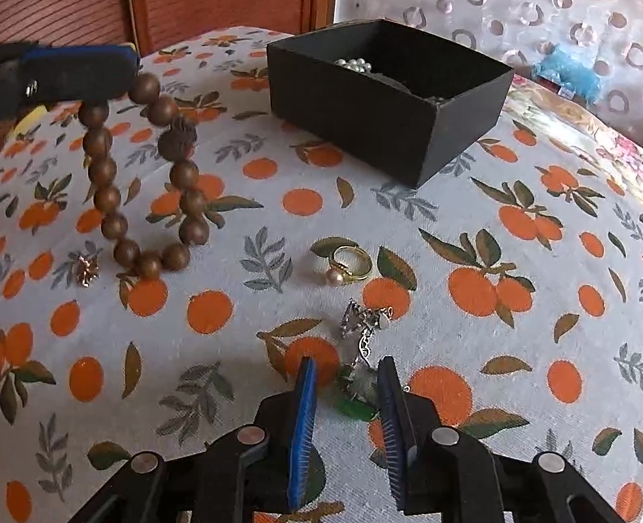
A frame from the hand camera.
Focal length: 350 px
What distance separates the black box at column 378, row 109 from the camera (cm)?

around 17.4 cm

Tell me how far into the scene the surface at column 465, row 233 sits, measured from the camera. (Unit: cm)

around 17.7 cm

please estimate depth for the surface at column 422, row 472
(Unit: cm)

around 6.7 cm

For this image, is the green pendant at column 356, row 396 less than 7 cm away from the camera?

nope

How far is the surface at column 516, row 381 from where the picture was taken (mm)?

around 127 mm

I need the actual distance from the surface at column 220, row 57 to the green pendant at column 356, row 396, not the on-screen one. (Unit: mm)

around 367 mm

